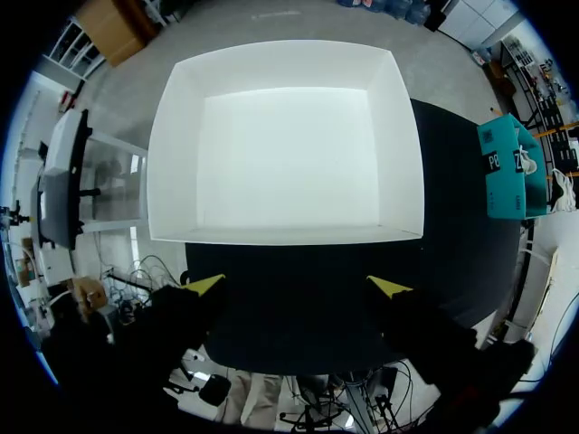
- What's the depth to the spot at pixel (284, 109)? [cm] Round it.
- The spot at pixel (284, 109) sits about 34 cm away.
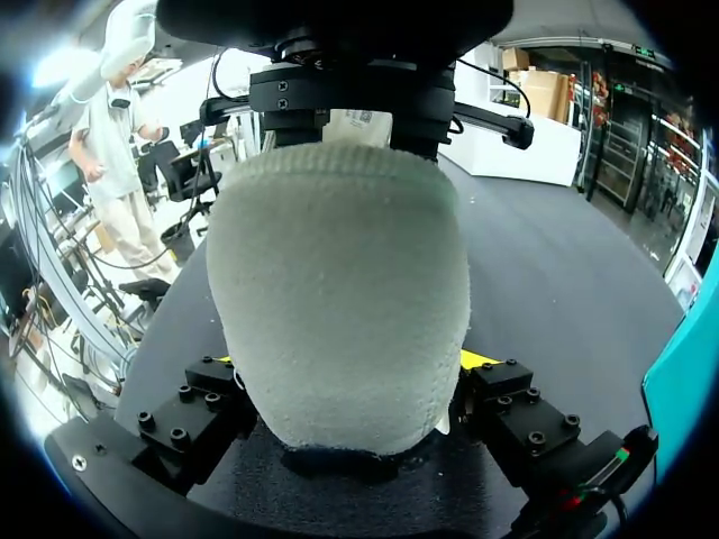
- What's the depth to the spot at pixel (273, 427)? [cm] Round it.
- The spot at pixel (273, 427) sits about 6 cm away.
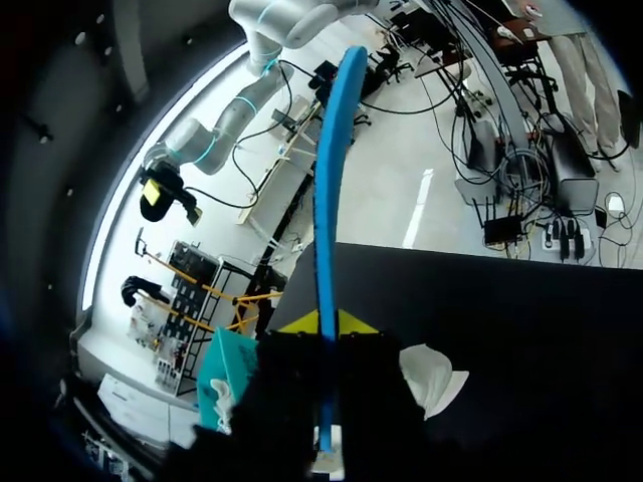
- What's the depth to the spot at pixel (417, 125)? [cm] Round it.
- The spot at pixel (417, 125) sits about 192 cm away.
